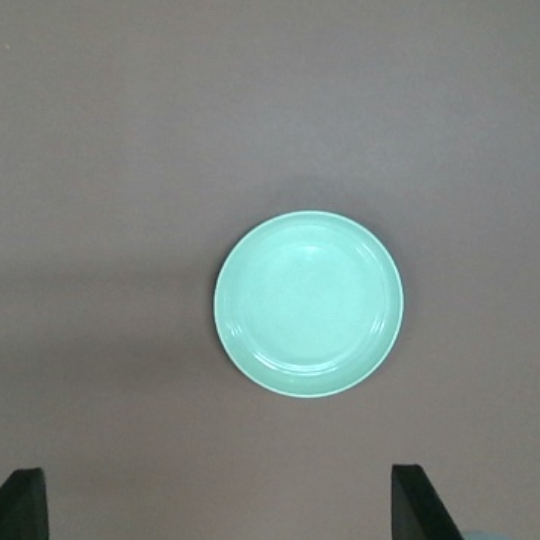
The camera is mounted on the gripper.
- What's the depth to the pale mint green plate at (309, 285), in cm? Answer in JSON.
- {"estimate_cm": 63.3}
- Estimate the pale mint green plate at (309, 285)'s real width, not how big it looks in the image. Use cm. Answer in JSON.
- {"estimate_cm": 19.9}
